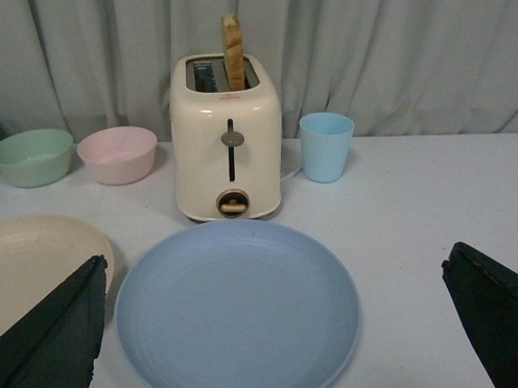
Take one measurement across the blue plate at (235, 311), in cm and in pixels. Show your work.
True span ≈ 22.3 cm
Edges: (115, 314), (359, 314)
Span in pixels = 359 - 115 = 244 px
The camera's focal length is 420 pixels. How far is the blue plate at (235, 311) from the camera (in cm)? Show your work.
Distance from the camera = focal length · true span / span in pixels = 420 · 22.3 / 244 = 38.4 cm
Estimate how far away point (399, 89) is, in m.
0.67
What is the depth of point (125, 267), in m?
0.47
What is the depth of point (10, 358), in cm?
7.1
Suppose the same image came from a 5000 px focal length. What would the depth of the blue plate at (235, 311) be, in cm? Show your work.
Distance from the camera = focal length · true span / span in pixels = 5000 · 22.3 / 244 = 457.0 cm
